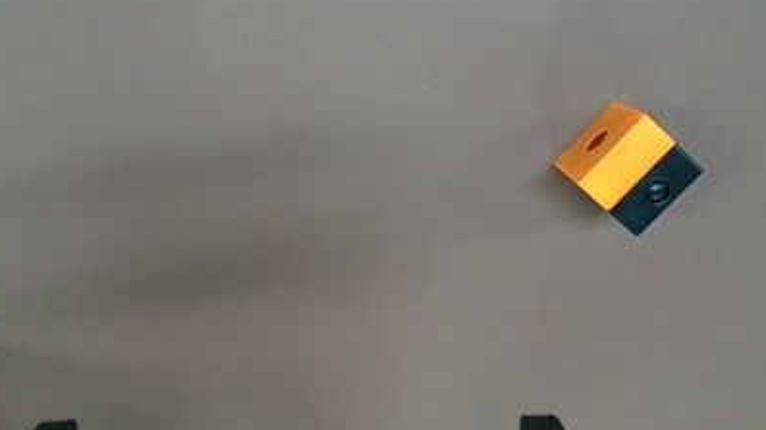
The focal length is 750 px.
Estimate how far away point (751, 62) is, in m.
0.605
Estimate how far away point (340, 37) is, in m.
0.607
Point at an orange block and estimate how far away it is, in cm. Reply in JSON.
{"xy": [622, 145], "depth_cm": 54.8}
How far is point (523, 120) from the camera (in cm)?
61.9
